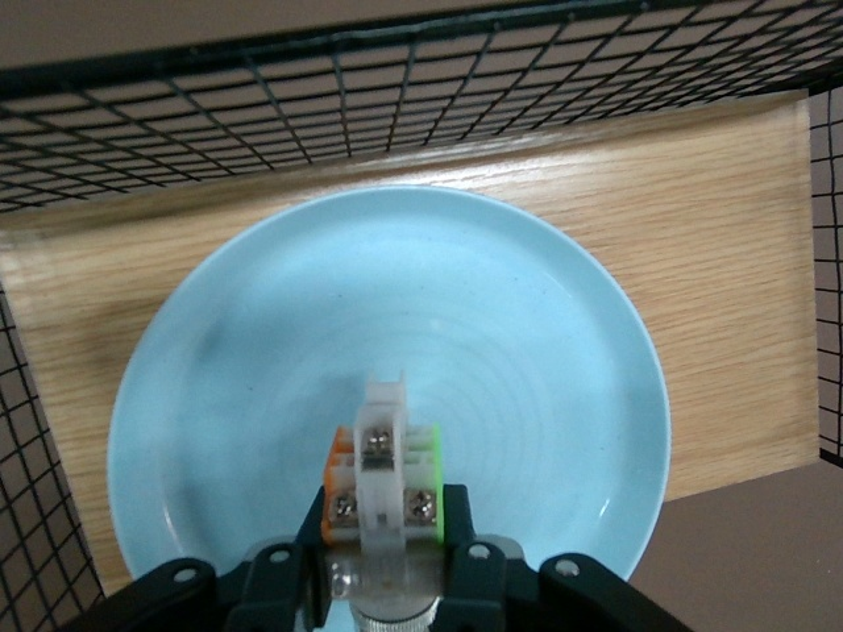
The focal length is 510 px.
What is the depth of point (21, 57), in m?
0.17
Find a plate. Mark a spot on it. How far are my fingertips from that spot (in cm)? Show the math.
Where the fingertips would meet: at (393, 514), depth ≈ 16.4 cm
Plate: at (264, 395), depth ≈ 17.5 cm
Forward = object depth − fingertip depth = 17.5 − 16.4 = 1.1 cm
Right of the fingertips ≈ -4.5 cm
Down from the fingertips ≈ -3.7 cm
Distance = √(forward² + right² + down²) = √(1.1² + (-4.5)² + (-3.7)²) = 5.9 cm
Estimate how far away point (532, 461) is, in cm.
19.2
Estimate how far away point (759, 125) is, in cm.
18.5
